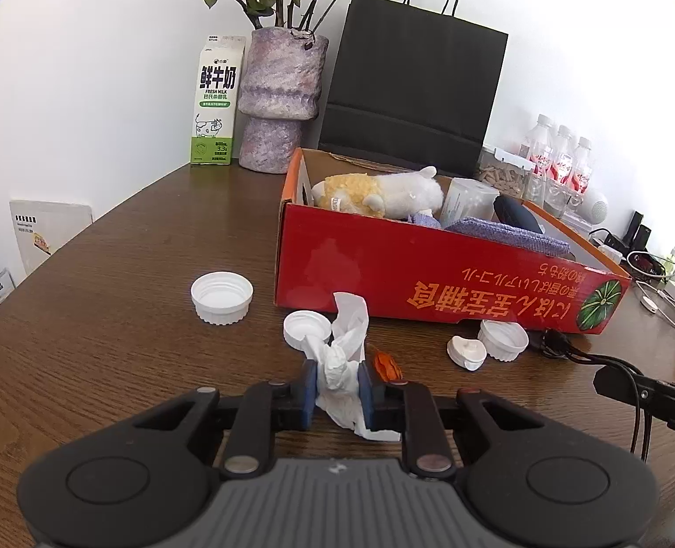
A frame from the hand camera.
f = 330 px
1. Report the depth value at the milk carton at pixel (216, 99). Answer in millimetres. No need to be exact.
about 461 millimetres
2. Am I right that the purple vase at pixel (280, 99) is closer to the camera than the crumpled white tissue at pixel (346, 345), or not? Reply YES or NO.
NO
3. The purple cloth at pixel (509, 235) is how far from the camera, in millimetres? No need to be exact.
about 190 millimetres
